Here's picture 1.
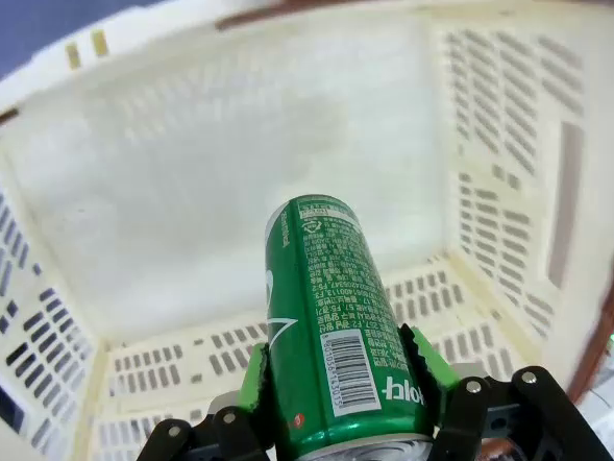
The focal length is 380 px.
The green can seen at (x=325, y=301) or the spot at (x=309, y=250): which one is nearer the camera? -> green can seen at (x=325, y=301)
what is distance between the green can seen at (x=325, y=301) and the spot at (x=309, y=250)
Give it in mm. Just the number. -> 28
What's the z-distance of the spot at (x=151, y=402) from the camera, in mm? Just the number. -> 274
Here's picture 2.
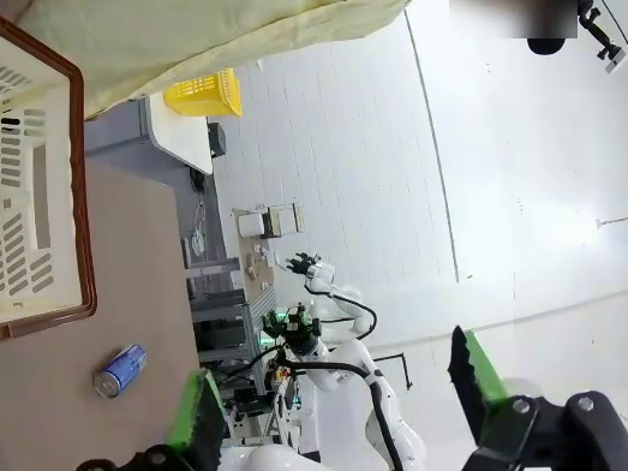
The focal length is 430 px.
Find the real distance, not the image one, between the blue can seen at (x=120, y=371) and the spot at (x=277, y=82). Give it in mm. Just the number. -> 4287
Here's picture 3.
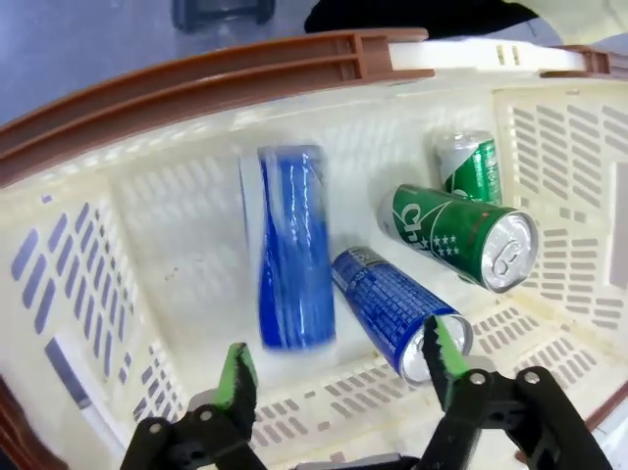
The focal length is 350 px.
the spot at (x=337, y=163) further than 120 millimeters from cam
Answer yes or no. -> Yes.
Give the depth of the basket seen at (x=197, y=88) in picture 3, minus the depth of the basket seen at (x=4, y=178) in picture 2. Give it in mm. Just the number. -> -325
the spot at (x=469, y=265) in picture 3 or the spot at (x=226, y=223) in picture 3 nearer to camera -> spot at (x=469, y=265) in picture 3
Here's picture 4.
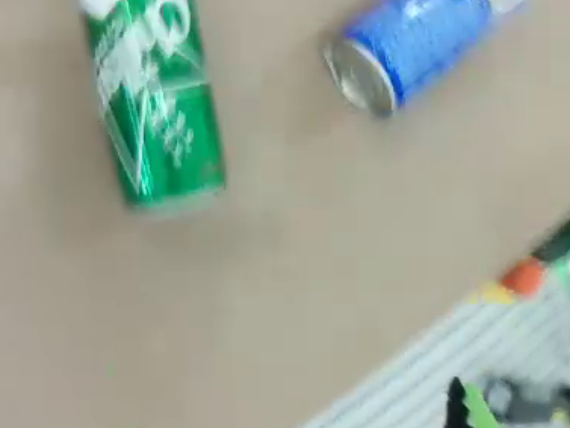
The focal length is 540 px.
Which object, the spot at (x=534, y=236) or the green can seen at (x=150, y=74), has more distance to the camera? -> spot at (x=534, y=236)
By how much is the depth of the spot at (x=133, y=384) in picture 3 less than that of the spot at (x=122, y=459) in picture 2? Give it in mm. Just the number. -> 492
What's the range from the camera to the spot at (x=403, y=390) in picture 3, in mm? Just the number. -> 291
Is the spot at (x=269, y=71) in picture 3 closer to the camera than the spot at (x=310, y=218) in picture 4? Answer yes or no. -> Yes.
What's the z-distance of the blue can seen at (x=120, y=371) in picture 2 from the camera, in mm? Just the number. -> 677
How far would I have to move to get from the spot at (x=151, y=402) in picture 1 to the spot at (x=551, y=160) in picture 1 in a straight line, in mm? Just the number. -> 335
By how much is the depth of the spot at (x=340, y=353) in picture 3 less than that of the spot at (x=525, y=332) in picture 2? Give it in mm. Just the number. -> 3758
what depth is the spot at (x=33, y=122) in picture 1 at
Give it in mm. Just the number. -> 233
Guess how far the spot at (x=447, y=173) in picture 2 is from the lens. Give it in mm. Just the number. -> 4249
